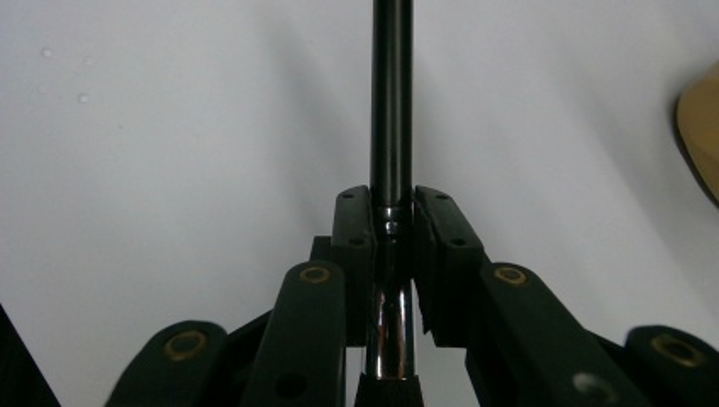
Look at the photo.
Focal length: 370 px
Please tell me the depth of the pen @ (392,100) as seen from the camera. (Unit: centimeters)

Around 8.6cm.

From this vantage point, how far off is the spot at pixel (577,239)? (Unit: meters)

Around 0.159m.

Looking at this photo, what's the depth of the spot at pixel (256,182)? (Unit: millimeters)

Around 144mm.

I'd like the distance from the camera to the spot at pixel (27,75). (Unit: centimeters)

Around 13.7cm.

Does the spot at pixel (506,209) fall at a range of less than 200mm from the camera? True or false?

True.

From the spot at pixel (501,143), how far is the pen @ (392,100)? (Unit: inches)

Around 3.6in.

